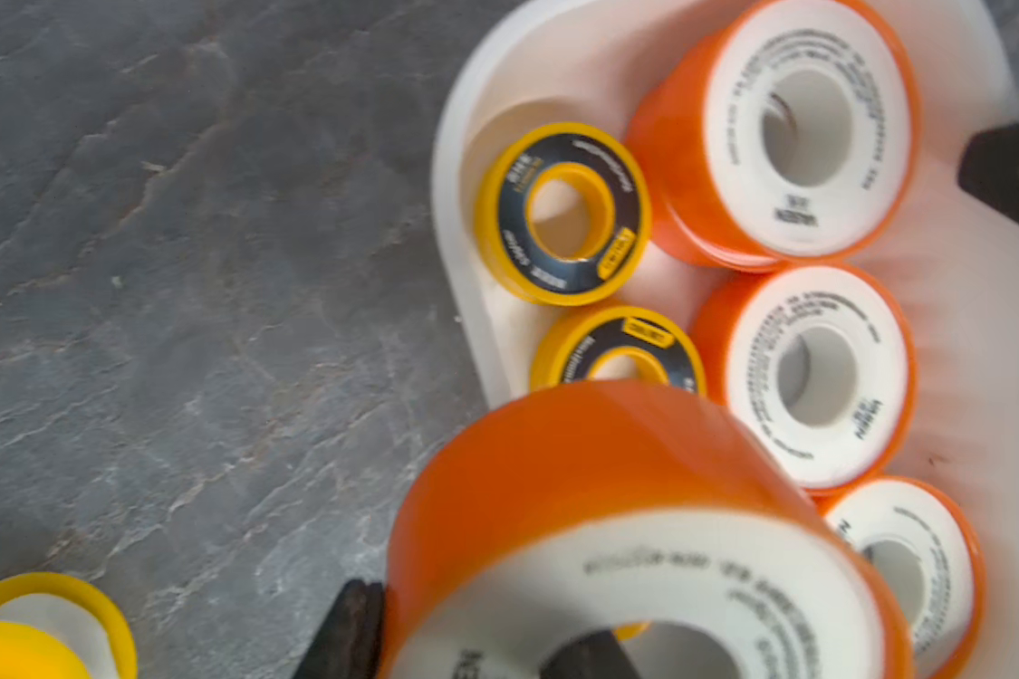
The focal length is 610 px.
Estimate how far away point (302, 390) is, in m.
0.20
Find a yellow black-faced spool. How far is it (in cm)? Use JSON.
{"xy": [565, 153], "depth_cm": 18.2}
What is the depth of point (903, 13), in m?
0.17
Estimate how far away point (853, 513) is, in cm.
19.4
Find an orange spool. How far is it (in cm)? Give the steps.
Pixel: (601, 508)
Edges: (388, 588), (886, 588)
Apparent size = 886 - 388 = 498 px
Physical size: about 6.3 cm
Distance = focal length * physical size / apparent size = 610 * 6.3 / 498 = 7.7 cm
